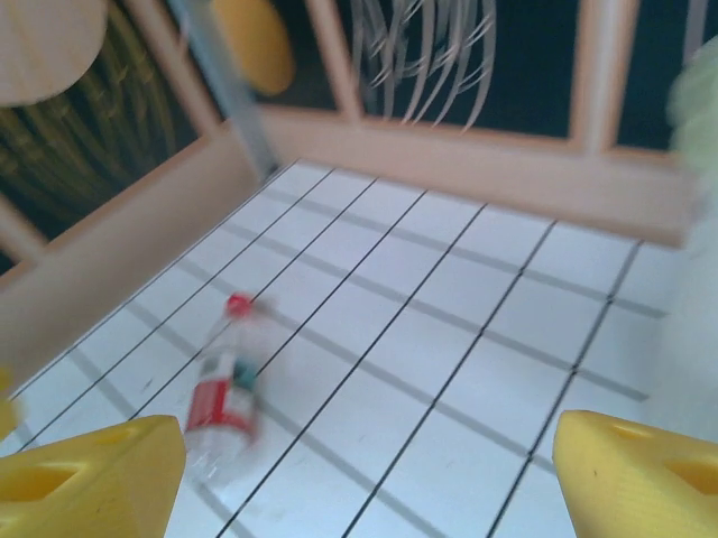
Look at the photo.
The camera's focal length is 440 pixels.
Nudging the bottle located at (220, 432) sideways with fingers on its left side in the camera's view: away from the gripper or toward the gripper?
Toward the gripper
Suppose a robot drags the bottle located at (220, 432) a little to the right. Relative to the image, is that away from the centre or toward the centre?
Toward the centre
